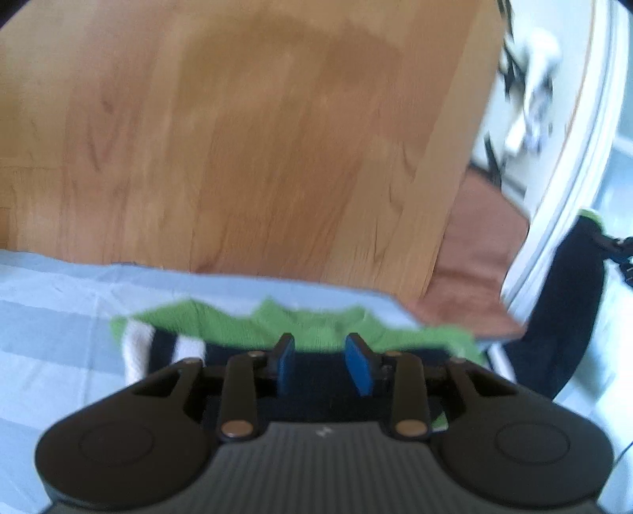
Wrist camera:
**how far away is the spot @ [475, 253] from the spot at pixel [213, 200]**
About 462mm

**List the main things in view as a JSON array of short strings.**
["black gripper", "dark fabric item with green edging", "blue and white striped cloth", "wooden surface", "brown cushion-like item"]

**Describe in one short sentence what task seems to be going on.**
The gripper seems to be handling a dark knitted or fabric item with green edging on a striped cloth.

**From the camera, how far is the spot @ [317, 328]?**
About 287mm

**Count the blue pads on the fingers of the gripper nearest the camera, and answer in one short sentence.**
There are two blue pads on the gripper's fingers.

